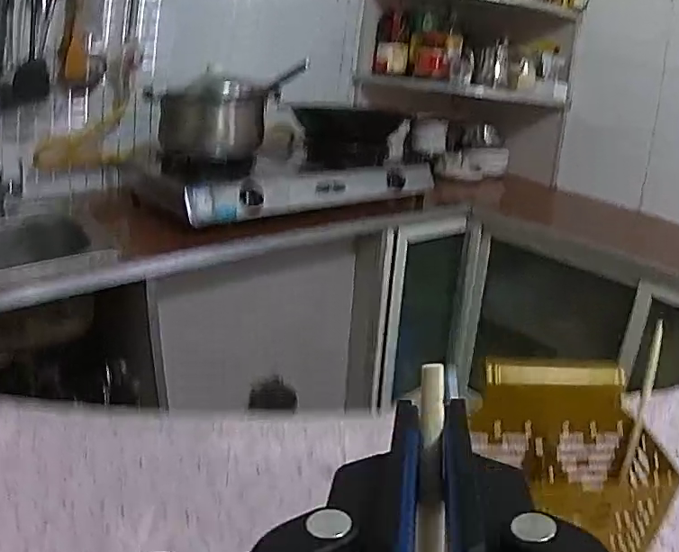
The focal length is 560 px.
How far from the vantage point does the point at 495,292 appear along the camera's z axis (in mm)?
1538

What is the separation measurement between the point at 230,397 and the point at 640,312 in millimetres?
969

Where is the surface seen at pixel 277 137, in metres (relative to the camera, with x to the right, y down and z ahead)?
(-0.190, -0.410, 1.615)

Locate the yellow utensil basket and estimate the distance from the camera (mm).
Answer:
(579, 461), 368 mm

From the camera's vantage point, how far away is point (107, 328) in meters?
1.105

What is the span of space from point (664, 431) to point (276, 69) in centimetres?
147.8

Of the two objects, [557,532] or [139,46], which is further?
[139,46]

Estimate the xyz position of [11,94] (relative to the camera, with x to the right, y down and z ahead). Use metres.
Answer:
(-0.740, -0.393, 1.025)

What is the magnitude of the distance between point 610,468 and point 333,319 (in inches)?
41.38

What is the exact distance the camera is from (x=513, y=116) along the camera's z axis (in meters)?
1.940

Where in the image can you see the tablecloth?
[70,520]

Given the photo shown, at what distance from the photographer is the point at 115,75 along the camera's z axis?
128.8cm

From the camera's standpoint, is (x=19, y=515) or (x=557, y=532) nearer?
(x=557, y=532)

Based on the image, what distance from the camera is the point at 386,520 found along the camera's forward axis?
0.079 m

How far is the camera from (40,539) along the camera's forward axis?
0.353 metres

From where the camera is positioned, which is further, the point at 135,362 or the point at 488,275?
the point at 488,275

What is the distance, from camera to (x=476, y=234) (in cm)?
149.6

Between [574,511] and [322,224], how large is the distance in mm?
930

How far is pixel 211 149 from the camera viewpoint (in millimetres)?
1158
